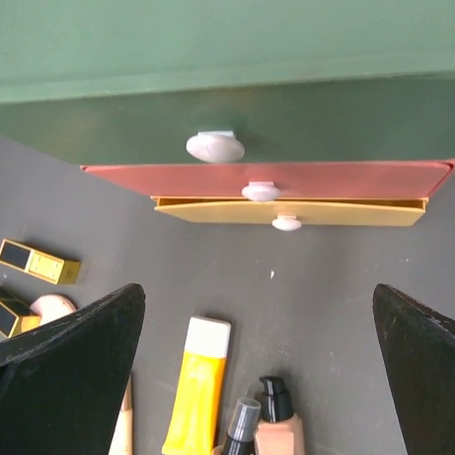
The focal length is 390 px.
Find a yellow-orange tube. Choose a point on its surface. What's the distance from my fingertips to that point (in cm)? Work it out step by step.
Where the fingertips would meet: at (257, 292), depth ≈ 14.9 cm
Yellow-orange tube: at (189, 443), depth ≈ 31.2 cm
Forward = object depth - fingertip depth = 31.2 - 14.9 = 16.3 cm
Right of the fingertips ≈ -5.9 cm
Down from the fingertips ≈ 14.5 cm
Total distance = √(forward² + right² + down²) = √(16.3² + (-5.9)² + 14.5²) = 22.6 cm
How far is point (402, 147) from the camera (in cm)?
14.8
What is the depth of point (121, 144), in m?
0.163
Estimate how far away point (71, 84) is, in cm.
12.2
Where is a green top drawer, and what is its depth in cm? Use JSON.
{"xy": [88, 81], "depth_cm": 12.0}
